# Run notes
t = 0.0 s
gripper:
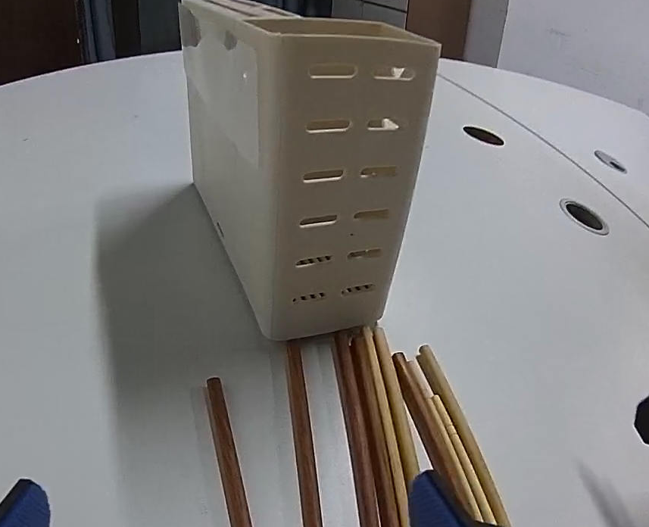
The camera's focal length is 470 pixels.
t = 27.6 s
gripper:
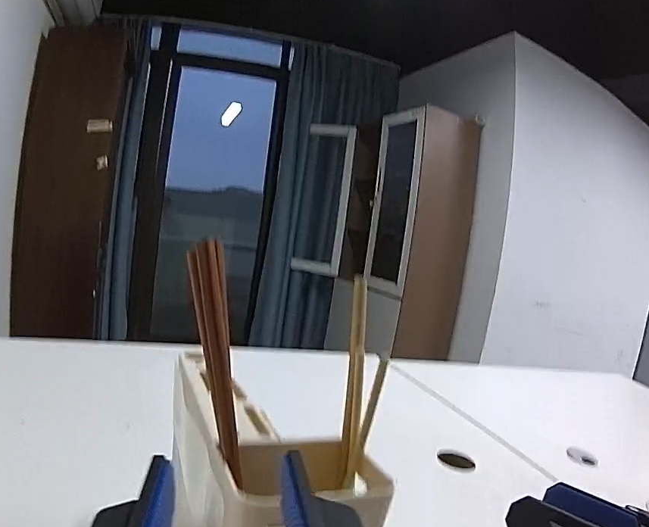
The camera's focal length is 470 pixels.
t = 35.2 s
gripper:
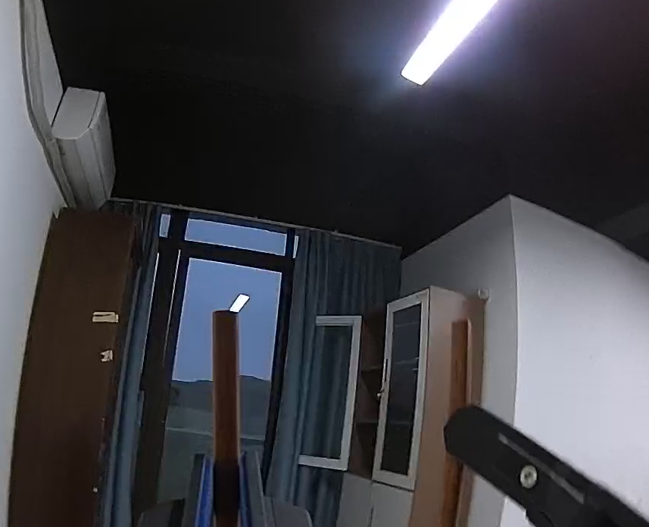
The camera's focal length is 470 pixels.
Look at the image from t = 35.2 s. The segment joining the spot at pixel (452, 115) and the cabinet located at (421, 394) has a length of 143.2 centimeters.
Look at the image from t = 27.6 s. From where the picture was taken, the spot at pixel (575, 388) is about 111.4 centimeters away.
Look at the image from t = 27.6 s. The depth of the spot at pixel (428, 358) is 243.4 centimeters.
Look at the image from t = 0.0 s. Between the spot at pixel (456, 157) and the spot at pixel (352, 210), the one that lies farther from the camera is the spot at pixel (456, 157).
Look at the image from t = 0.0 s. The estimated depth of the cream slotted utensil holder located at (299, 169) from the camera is 19.6 centimeters.
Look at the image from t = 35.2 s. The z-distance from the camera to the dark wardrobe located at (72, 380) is 182.5 centimeters.
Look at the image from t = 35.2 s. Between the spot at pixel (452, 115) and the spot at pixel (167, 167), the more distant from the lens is the spot at pixel (167, 167).
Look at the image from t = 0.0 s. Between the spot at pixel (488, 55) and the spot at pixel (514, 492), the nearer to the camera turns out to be the spot at pixel (514, 492).
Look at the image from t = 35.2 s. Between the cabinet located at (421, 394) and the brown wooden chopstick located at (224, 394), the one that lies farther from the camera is the cabinet.
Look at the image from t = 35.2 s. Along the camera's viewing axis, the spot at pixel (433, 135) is 249.3 centimeters out.
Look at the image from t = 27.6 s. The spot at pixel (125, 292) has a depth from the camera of 288.8 centimeters.
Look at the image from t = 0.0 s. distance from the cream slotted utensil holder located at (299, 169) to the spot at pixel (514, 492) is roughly 18.8 centimeters
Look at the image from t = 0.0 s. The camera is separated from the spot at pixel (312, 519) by 17.9 centimeters.
